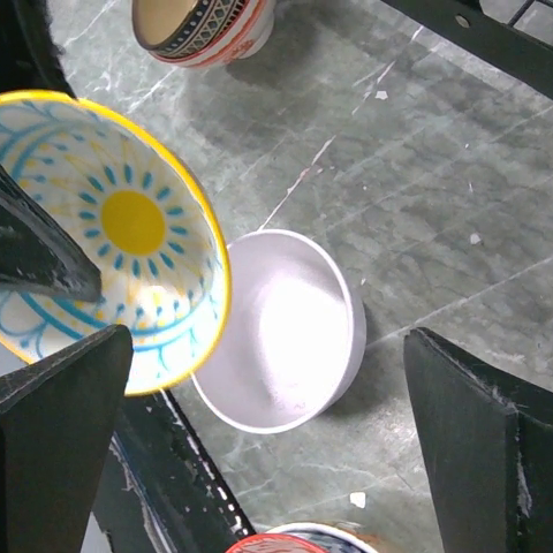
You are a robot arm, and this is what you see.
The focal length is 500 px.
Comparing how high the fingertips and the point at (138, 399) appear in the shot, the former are higher.
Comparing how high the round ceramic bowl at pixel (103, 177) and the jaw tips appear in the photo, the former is higher.
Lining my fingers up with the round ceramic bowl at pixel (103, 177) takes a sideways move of 6.4 centimeters left.
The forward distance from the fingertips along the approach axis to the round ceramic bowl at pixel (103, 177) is 6.8 centimeters.
